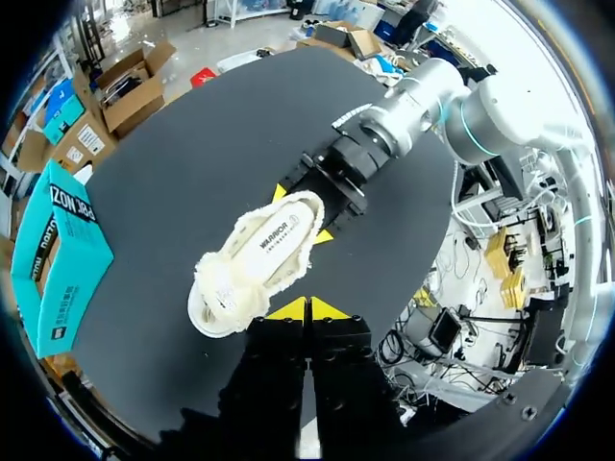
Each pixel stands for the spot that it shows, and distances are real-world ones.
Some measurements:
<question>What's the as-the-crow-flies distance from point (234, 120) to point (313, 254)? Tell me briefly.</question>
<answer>roughly 31.0 cm</answer>
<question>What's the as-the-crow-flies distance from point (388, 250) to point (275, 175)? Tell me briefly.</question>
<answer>roughly 25.1 cm</answer>
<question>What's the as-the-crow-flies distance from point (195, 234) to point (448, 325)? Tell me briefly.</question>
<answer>roughly 121.0 cm</answer>
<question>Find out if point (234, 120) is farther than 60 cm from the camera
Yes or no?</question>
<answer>No.</answer>
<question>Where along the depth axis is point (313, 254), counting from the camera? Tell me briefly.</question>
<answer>The camera is 33.0 cm from point (313, 254).</answer>
